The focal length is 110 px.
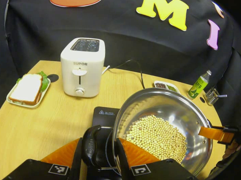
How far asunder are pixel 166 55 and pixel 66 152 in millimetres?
758

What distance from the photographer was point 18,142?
0.490 ft

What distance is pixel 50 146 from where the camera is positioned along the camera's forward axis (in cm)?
18.4

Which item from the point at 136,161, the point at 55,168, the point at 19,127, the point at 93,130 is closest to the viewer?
the point at 55,168

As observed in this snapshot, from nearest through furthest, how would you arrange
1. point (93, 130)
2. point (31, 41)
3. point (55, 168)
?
point (55, 168)
point (93, 130)
point (31, 41)

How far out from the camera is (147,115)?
265 millimetres

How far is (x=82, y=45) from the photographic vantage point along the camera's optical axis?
0.308m

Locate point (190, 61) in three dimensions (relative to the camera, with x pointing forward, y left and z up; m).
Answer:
(0.706, -0.575, 0.256)

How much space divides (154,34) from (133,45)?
161mm

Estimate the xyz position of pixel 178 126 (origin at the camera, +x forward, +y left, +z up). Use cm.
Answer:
(26.1, -17.1, -11.2)

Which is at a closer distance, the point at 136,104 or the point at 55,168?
the point at 55,168

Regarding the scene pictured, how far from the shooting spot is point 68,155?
83 mm

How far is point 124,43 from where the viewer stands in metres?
0.565

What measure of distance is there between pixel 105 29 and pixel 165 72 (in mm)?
530

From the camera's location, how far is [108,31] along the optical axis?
1.654 feet

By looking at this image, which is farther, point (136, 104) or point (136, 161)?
point (136, 104)

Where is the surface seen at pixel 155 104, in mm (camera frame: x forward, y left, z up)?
(263, -89, -41)

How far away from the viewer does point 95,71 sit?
0.281 metres

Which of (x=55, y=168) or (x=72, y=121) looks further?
(x=72, y=121)

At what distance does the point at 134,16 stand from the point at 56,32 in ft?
1.442

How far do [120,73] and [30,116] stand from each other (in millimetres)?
447

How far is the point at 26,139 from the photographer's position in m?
0.166

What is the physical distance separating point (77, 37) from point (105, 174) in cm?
64.9
